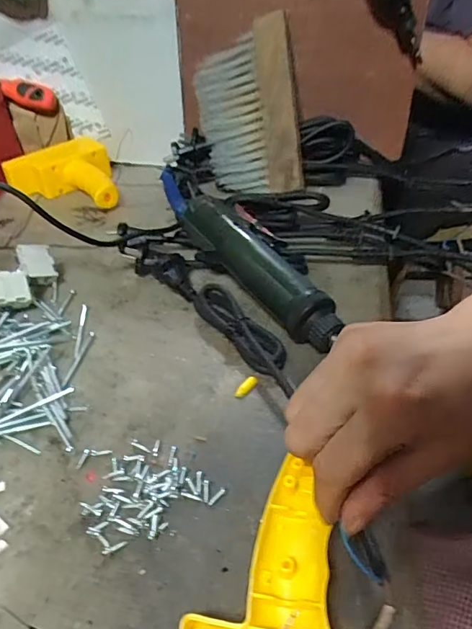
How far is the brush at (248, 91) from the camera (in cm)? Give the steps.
Edges: (255, 18), (273, 193)
True size across the line of sight ≈ 20.8 cm
Apparent size = √((273 - 255)² + (193 - 18)²) = 176 px
Focal length ≈ 480 px
Depth = focal length × true size / apparent size = 480 × 20.8 / 176 = 56.7 cm
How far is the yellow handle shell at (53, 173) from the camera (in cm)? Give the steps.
Edges: (3, 173), (112, 173)
True size across the line of sight ≈ 14.1 cm
Apparent size = 112 - 3 = 109 px
Depth = focal length × true size / apparent size = 480 × 14.1 / 109 = 62.1 cm
